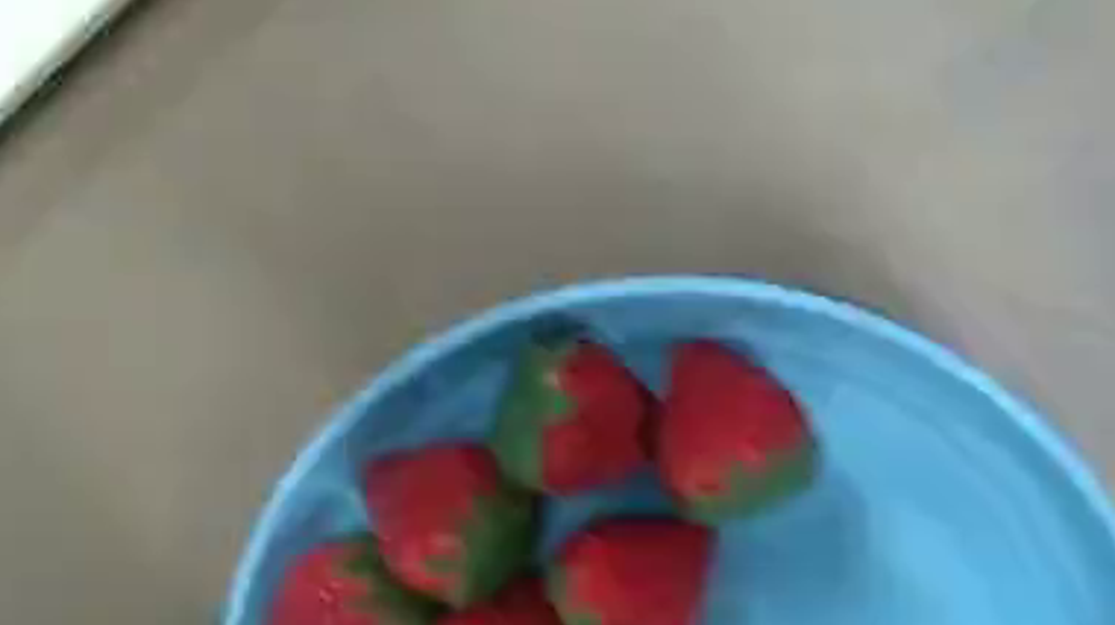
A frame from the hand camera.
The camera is 23.6 centimeters above the table.
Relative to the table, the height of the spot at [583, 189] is 0.0 centimeters.
